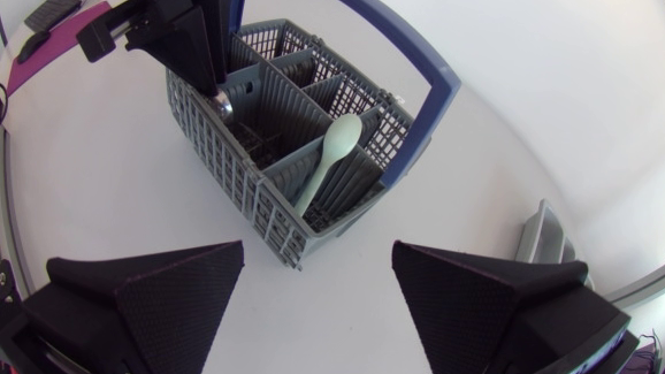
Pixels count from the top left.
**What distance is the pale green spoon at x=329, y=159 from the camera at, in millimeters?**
201 mm

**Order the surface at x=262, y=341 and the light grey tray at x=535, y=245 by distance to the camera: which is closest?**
The surface at x=262, y=341

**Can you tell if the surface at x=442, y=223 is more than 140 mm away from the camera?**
Yes

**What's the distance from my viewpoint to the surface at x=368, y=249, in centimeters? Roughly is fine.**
29 cm

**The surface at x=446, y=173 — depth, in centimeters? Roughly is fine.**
38 cm

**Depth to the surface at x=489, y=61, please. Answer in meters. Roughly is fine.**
0.50 m

